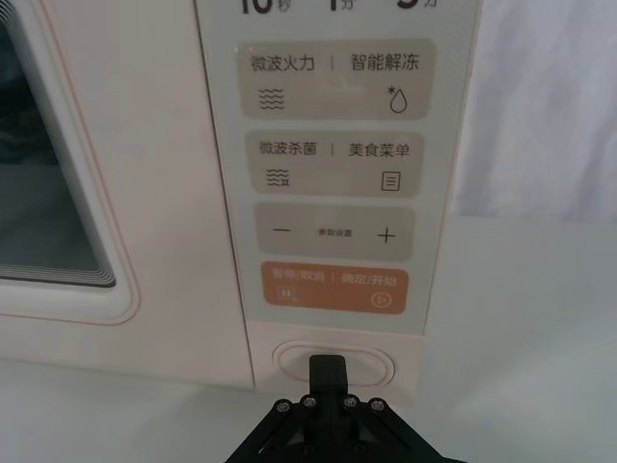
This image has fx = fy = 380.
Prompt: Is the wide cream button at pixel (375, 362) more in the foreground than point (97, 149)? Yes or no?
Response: no

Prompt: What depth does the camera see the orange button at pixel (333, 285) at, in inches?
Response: about 6.0 inches

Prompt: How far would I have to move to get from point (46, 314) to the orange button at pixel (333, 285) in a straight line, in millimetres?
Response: about 155 millimetres

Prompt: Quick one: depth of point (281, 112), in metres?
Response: about 0.120 metres

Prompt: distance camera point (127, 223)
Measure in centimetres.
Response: about 15.6 centimetres

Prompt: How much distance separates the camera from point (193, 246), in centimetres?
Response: about 15.5 centimetres

